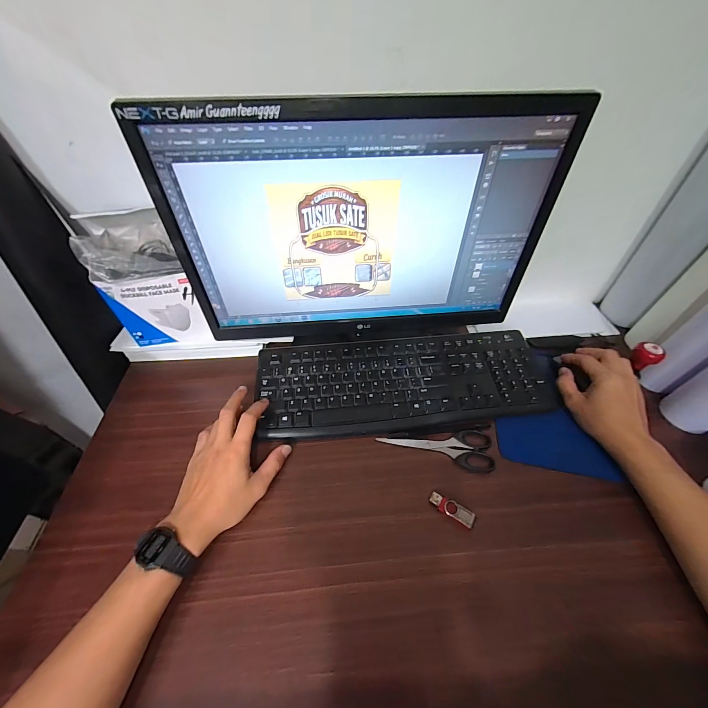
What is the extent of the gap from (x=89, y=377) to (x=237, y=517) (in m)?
0.380

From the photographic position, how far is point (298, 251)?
361 millimetres

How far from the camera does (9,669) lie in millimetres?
277

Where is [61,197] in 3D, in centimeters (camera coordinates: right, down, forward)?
(-38.6, -20.7, 39.7)

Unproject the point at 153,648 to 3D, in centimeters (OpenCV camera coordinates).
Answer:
(-18.8, 27.6, 28.2)

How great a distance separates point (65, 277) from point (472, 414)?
0.619 m

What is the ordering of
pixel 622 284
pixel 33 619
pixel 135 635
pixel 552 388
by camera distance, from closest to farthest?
pixel 135 635 < pixel 33 619 < pixel 552 388 < pixel 622 284

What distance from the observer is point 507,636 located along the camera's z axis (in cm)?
29.6

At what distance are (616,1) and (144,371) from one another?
97.9cm

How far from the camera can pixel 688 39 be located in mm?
434

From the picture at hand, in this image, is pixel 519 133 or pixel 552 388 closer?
pixel 519 133

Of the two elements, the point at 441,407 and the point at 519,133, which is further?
the point at 441,407

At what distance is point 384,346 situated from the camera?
493 mm

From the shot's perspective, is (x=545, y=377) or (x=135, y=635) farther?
(x=545, y=377)

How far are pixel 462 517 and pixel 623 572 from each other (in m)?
0.163

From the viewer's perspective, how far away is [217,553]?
12.92 inches

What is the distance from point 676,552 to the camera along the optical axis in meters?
0.325

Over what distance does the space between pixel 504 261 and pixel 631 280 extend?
328mm

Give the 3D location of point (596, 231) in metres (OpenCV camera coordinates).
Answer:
(0.469, -0.236, 0.583)

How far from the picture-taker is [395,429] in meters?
0.421

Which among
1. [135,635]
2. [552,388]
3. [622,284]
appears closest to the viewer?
[135,635]

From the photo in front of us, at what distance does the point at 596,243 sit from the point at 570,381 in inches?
12.91

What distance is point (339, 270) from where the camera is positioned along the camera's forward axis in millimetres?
385
